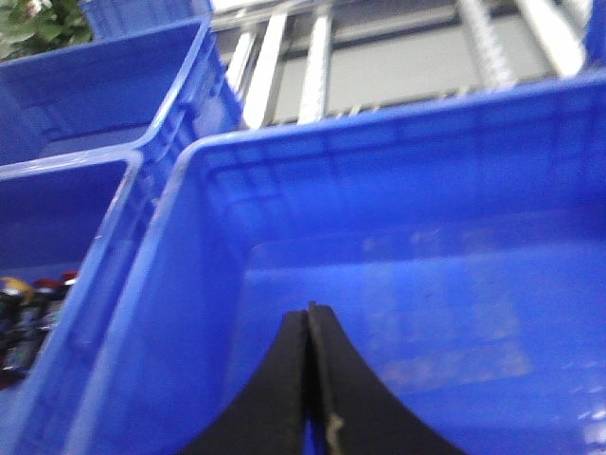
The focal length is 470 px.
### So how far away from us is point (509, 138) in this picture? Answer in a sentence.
Its depth is about 42.7 centimetres.

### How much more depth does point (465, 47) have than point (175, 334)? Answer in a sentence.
It's 51.3 centimetres farther away.

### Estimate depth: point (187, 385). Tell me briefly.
About 40.0 centimetres from the camera.

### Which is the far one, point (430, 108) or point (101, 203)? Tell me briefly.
Probably point (101, 203).

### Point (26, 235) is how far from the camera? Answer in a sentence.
The depth is 60.6 centimetres.

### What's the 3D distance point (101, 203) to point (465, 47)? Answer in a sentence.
It comes to 72.5 centimetres.

